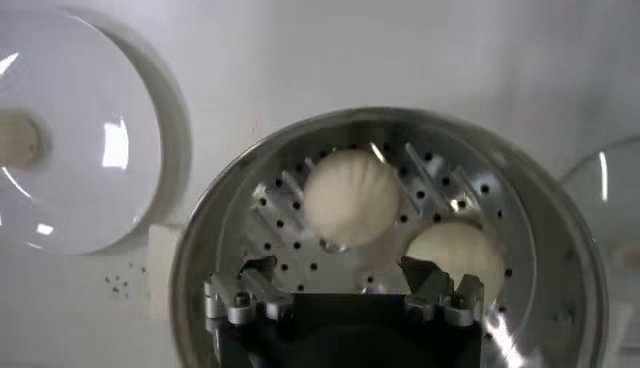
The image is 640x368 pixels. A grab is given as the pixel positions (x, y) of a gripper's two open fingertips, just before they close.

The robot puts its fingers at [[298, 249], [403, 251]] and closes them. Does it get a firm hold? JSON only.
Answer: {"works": false, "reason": "slips"}

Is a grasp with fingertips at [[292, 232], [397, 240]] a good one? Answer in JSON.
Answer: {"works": false, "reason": "slips"}

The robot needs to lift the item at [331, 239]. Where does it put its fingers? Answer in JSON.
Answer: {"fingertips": [[296, 188], [407, 201]]}

